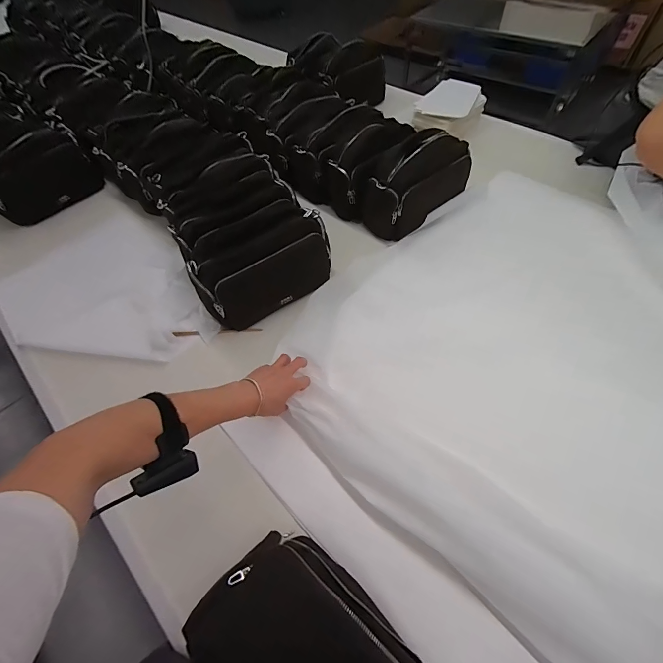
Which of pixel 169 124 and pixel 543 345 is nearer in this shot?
pixel 543 345

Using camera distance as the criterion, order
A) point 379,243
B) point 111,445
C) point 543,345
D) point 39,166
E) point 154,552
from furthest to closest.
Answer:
point 39,166 > point 379,243 > point 543,345 > point 154,552 > point 111,445

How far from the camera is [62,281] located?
0.698 m

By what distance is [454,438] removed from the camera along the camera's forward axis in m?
0.550

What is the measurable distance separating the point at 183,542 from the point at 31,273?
2.244 ft

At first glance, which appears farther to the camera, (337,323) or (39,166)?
(39,166)

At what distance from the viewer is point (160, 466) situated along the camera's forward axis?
0.373 metres

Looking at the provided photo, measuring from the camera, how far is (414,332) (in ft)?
2.169

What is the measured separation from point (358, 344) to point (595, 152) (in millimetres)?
860

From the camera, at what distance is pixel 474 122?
100.1cm

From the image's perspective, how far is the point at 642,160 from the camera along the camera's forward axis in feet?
2.214

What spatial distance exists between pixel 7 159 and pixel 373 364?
1.011 meters

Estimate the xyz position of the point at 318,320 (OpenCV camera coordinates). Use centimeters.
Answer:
(-2.5, -2.2, 63.8)

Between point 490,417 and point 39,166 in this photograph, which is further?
point 39,166

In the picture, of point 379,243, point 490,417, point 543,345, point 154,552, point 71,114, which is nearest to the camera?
point 154,552

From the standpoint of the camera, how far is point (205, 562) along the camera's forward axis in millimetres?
475

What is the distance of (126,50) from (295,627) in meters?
1.682

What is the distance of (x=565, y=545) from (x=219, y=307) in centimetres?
63.9

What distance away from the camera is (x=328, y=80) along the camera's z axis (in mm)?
1021

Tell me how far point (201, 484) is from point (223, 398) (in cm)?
17.1

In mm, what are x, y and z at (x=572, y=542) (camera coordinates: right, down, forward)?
(326, 285, 444)

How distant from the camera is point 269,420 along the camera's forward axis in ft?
1.735

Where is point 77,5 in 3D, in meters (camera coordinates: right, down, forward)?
(-1.163, -1.494, 1.508)
